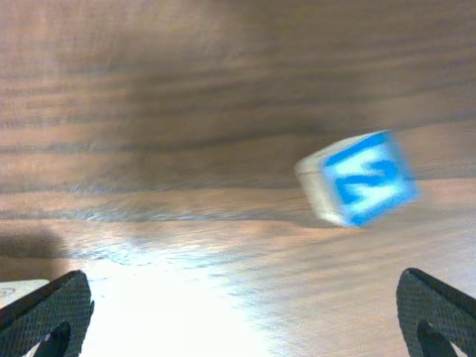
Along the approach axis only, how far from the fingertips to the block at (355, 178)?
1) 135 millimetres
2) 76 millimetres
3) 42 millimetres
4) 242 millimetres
3)
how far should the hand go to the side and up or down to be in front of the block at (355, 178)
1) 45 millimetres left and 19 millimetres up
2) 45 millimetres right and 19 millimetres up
2)
